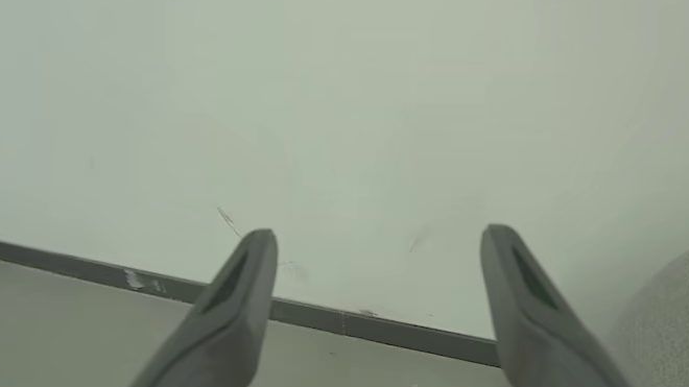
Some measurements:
For this image, is the camera closer to the spot at pixel (569, 385) or not, when compared with the spot at pixel (662, 251)? -> Yes
what's the real distance the spot at pixel (662, 24) to the spot at pixel (569, 385)
Measure in cm. -> Approximately 42.7 cm
I want to know how far the spot at pixel (490, 184) is from the camera. Measure in cm. -> Approximately 52.6 cm
So how far away from us is the spot at pixel (394, 38) in this picture in cm? -> Approximately 48.4 cm
Is it the spot at pixel (145, 151) or the spot at pixel (566, 125) that's farther from the camera? -> The spot at pixel (145, 151)
Along the viewing direction, how far away is the spot at pixel (662, 24) in cm? -> Approximately 40.1 cm
Determine the distance from the spot at pixel (566, 125) to the spot at pixel (490, 184). Measure in cm. -> Approximately 9.3 cm
